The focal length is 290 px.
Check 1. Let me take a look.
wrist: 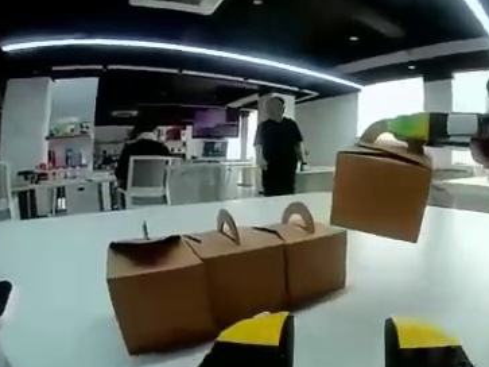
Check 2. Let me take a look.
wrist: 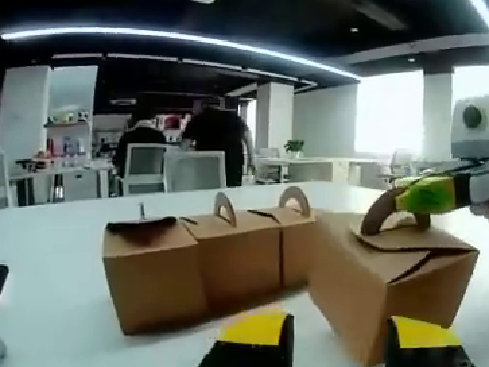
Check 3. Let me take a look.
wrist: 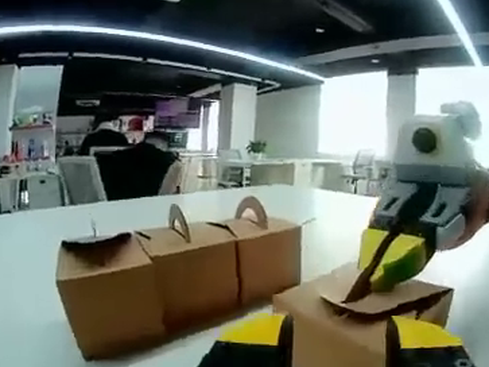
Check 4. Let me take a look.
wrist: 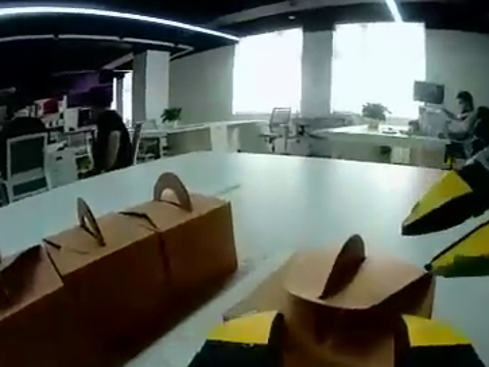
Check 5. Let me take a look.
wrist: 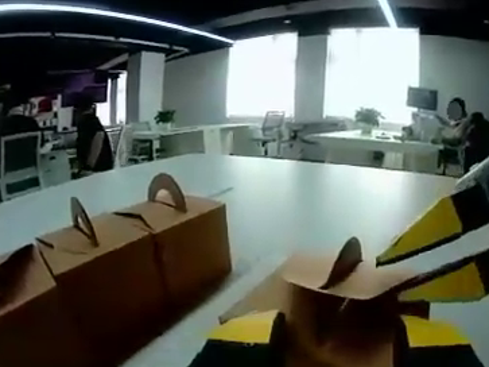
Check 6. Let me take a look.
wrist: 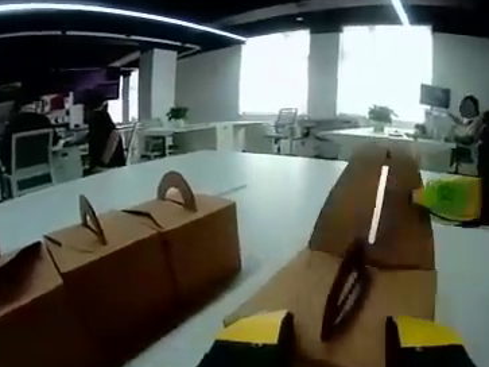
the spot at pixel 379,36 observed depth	376.1 cm
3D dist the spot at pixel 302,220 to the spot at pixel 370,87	432.2 cm
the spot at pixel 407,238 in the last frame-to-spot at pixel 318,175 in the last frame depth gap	61.1 cm
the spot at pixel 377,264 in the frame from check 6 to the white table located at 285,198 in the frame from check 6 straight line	43.1 cm
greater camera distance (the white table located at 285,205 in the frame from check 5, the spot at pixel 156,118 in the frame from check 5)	The spot at pixel 156,118 in the frame from check 5
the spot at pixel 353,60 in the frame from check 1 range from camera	415.2 cm
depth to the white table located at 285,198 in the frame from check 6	58.2 cm
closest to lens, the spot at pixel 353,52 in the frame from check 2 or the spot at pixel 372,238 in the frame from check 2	The spot at pixel 372,238 in the frame from check 2
